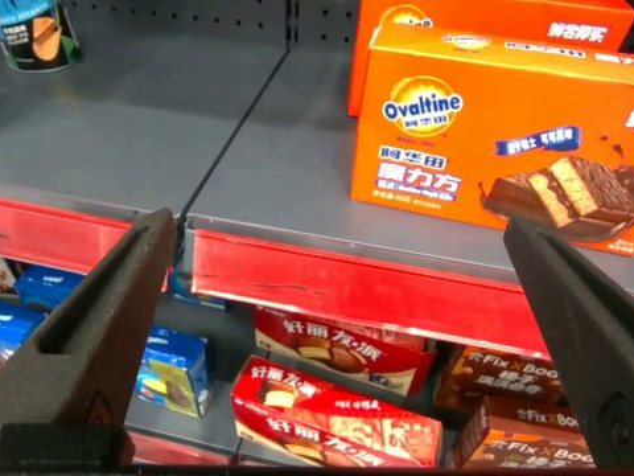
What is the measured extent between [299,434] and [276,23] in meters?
0.48

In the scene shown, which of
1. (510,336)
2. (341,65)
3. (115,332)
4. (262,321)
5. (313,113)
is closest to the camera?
(115,332)

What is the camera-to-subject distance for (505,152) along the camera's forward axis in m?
0.24

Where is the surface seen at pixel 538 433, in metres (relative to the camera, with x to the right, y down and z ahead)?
(0.225, 0.198, 0.437)

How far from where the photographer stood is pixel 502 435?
1.448ft

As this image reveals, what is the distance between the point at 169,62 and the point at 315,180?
0.786ft

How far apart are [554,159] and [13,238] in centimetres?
34.5

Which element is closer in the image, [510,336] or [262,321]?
[510,336]

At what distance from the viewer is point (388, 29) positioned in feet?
0.77

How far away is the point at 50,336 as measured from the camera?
0.250 ft

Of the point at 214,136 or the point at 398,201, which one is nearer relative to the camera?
the point at 398,201

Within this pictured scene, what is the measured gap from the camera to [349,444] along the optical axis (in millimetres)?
494

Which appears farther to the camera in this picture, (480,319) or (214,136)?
(214,136)

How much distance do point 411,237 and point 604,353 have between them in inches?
7.46

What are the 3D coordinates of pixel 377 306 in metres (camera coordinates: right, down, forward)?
(0.036, 0.041, 0.260)

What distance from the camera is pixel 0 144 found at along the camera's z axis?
320 mm

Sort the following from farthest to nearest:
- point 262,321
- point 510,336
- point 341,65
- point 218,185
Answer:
point 262,321
point 341,65
point 218,185
point 510,336

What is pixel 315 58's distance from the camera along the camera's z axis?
17.94 inches

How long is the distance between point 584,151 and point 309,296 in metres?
0.17

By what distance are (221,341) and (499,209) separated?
0.54 meters

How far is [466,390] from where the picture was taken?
1.907 feet

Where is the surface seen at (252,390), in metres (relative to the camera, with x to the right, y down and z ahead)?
(-0.078, 0.187, 0.526)

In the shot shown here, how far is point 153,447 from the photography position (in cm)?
60.2
